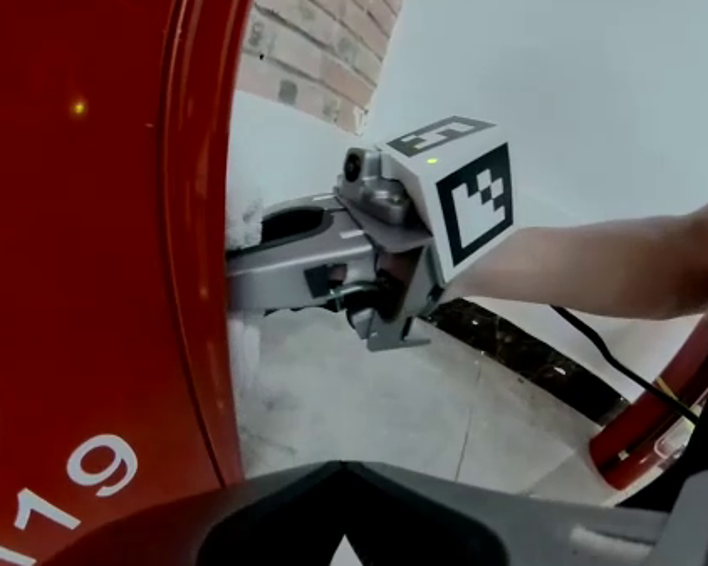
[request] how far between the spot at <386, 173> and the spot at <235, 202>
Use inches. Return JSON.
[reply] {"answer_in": 3.5}
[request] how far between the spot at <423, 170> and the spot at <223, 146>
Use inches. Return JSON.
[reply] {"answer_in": 3.1}
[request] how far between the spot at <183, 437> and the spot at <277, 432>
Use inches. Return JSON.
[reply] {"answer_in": 7.7}
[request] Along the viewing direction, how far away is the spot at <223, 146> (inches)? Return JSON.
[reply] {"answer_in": 2.8}
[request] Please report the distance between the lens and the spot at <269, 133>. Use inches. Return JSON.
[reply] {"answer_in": 13.1}
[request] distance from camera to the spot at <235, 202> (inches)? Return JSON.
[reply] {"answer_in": 4.7}
